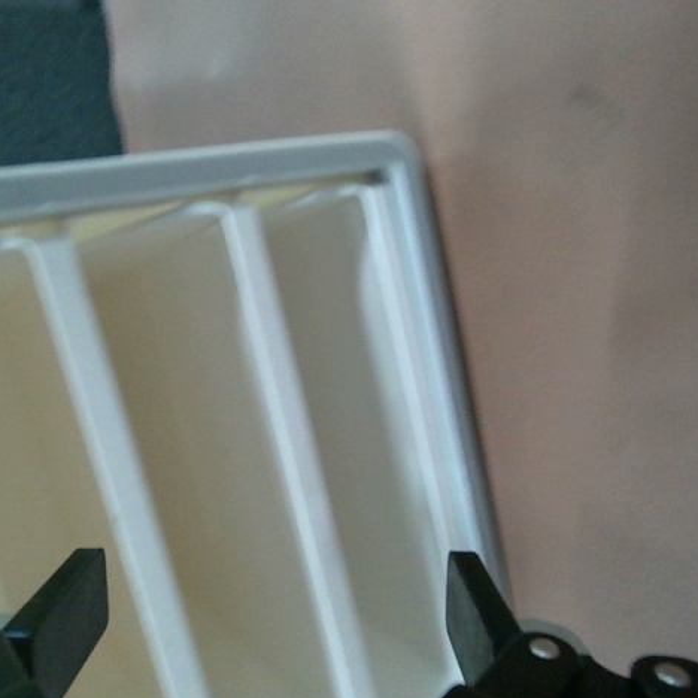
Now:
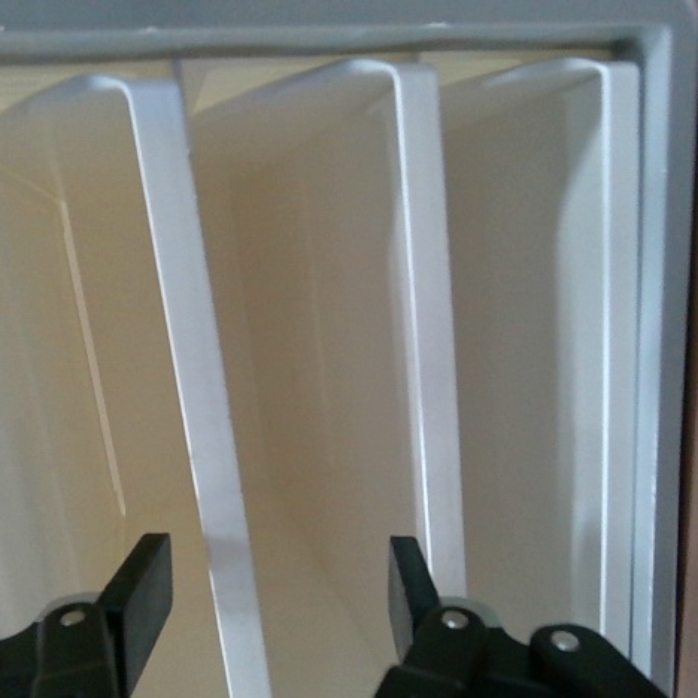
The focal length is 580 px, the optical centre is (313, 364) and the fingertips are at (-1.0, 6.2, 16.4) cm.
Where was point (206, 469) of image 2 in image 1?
[133, 522]
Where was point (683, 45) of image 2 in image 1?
[412, 171]
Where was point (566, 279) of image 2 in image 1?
[371, 336]
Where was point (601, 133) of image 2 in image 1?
[372, 232]
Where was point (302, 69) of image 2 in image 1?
[152, 213]
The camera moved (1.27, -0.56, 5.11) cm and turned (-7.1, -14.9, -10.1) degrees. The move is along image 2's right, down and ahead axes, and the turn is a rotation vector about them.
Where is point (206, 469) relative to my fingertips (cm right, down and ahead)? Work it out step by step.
Same point in image 1: (133, 522)
Lens distortion: small
Corrected for the turn = (133, 522) rotated by (7.1, 14.9, 10.1) degrees = (274, 423)
Shift in x = 274 - 206 = 68 px
Pixels from centre = 274 - 313 = -39 px
Depth = (focal length * move right - pixels from centre * move ahead) / shift = (580 * 1.27 - (-39) * 5.11) / 68 = (736.6 - (-199.29)) / 68 = 935.89 / 68 = 13.8 cm
Right of the camera = (x - centre x) * depth / focal length = (206 - 313) * 13.8 / 580 = -2.5 cm
Down from the camera = (y - centre y) * depth / focal length = (469 - 364) * 13.8 / 580 = 2.5 cm
Offset = (right, down, depth) - fingertips = (-2.5, 2.5, 13.8) - (-1.0, 6.2, 16.4) = (-1.5, -3.7, -2.6) cm
If I closed now, would that point be between the fingertips? no
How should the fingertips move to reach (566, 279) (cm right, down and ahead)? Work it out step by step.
Same point in image 1: (371, 336)
Lens distortion: small, but there's too little parallax to triangulate reliably
Estimated depth ~ 19.9 cm
Right of the camera = (x - centre x) * depth / focal length = (566 - 313) * 19.9 / 580 = 8.7 cm
Down from the camera = (y - centre y) * depth / focal length = (279 - 364) * 19.9 / 580 = -2.9 cm
Offset = (right, down, depth) - fingertips = (8.7, -2.9, 19.9) - (-1.0, 6.2, 16.4) = (9.7, -9.1, 3.5) cm
If I closed now, would that point be between the fingertips? no
